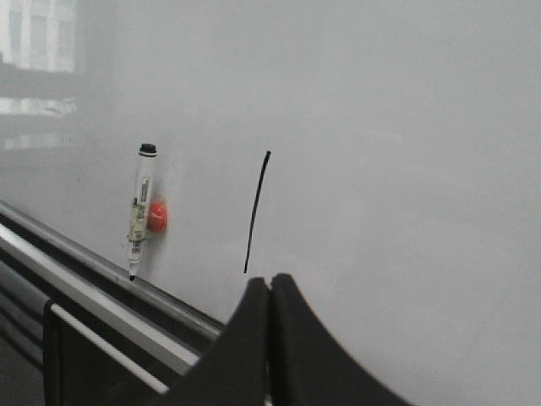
Prompt: Which has the larger depth value, the spot at (155, 84) or the spot at (249, 118)?
A: the spot at (155, 84) B: the spot at (249, 118)
Response: A

Prompt: The spot at (93, 100) and the spot at (448, 70): which is further from the camera?
A: the spot at (448, 70) B: the spot at (93, 100)
Response: B

Prompt: Distance of the spot at (263, 130) from the lens?
A: 12.6 inches B: 21.7 inches
Response: A

Prompt: whether the spot at (226, 260) is farther from the viewer than the spot at (396, 304)
A: No B: Yes
Response: B

Prompt: dist the spot at (226, 260) to the spot at (396, 304)?
A: 2.2 inches B: 1.3 inches C: 5.8 inches D: 3.6 inches
Response: C

Prompt: Can you measure the spot at (263, 130) to the spot at (448, 70)?
A: 5.4 inches B: 3.5 inches
Response: A

Prompt: For the log: distance between the spot at (155, 84) and the spot at (93, 100)?
A: 8.3 inches B: 4.2 inches C: 2.1 inches D: 16.7 inches
Response: B

